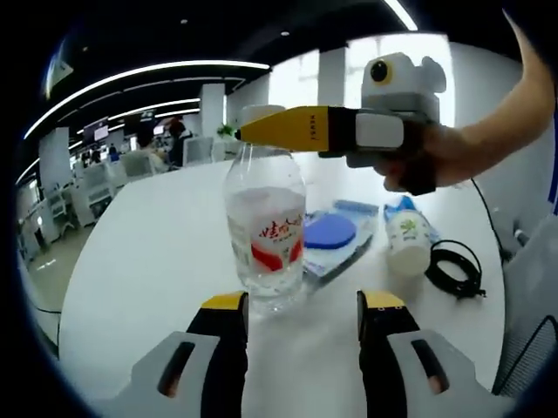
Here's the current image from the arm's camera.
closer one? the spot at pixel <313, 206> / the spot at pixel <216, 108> spot at pixel <313, 206>
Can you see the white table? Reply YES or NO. YES
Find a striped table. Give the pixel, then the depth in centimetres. not in this picture
